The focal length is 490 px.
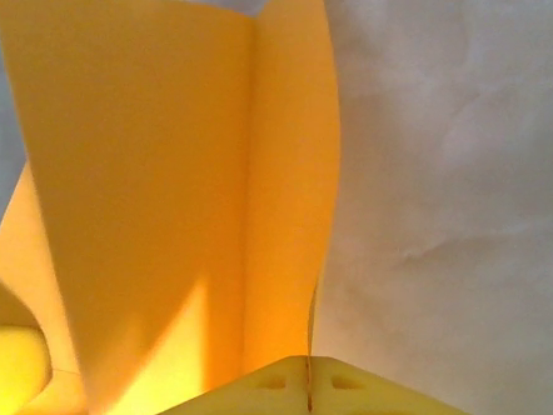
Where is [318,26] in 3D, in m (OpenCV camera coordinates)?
(0.010, -0.044, 0.119)

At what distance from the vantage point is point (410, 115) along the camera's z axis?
10.7cm

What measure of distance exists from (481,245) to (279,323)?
2.00 inches

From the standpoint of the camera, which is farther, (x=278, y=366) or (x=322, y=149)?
(x=322, y=149)

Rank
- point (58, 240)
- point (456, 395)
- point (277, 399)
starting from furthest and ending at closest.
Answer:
point (58, 240) > point (456, 395) > point (277, 399)

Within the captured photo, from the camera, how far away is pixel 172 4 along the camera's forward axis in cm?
11.9

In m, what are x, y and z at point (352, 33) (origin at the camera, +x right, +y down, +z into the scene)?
(0.018, -0.042, 0.117)

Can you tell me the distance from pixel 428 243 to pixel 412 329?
1.9 centimetres

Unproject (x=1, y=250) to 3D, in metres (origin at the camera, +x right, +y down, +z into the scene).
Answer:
(-0.068, 0.011, 0.125)

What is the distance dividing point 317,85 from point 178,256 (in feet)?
0.18

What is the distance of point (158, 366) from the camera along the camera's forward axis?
13.0cm

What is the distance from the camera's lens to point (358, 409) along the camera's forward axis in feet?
0.23

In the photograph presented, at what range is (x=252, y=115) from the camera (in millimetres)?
129

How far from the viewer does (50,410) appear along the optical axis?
134 mm

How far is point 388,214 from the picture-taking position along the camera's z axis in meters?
0.11

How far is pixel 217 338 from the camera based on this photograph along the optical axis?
0.13 meters

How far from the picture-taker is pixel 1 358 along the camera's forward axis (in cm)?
11.7

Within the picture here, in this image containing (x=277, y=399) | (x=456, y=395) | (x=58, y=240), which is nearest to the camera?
(x=277, y=399)

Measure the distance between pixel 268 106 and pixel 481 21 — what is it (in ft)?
0.17

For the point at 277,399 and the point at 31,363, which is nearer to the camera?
the point at 277,399

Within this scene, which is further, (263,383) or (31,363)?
(31,363)

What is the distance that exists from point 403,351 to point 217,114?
0.237 feet
